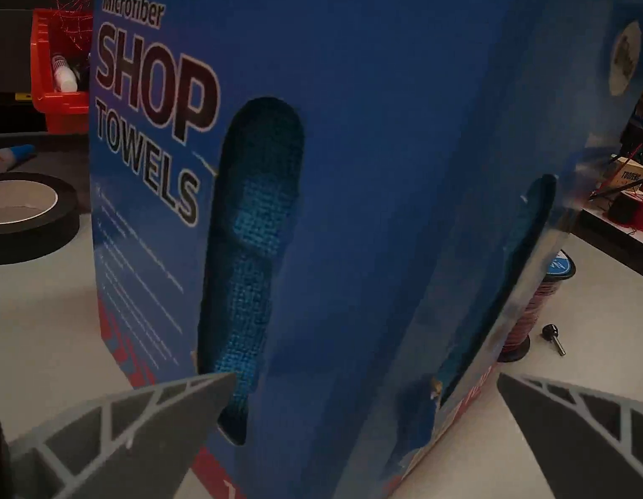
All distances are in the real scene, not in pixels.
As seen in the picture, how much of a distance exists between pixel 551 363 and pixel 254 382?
30.4 cm

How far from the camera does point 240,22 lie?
8.9 cm

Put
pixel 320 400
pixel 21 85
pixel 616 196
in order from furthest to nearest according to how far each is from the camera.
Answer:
1. pixel 616 196
2. pixel 21 85
3. pixel 320 400

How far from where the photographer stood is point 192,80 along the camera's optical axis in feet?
0.35

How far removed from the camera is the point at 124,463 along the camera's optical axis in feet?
0.23

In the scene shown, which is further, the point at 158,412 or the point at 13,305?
the point at 13,305

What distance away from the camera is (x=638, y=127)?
3.243 feet

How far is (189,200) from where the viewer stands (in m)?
0.12

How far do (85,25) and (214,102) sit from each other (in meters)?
0.39

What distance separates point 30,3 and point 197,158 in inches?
16.74

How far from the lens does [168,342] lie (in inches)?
6.40

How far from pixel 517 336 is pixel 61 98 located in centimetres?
38.9

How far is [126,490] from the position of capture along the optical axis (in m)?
0.07

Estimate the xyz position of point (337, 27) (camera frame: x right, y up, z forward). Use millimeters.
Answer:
(2, 40, 72)

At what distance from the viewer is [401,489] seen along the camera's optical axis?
20.3 cm

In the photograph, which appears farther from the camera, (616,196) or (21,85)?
(616,196)

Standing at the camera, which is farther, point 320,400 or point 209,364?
point 209,364

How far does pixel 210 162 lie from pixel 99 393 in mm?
173

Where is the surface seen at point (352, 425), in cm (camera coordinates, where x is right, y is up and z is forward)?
(0.7, -4.3, 9.8)

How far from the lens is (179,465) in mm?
87

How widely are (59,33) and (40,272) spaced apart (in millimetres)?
240

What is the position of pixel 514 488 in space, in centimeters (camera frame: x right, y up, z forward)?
(11.1, -13.9, 21.2)

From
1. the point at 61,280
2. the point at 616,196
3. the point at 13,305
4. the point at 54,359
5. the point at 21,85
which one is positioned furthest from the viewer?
the point at 616,196
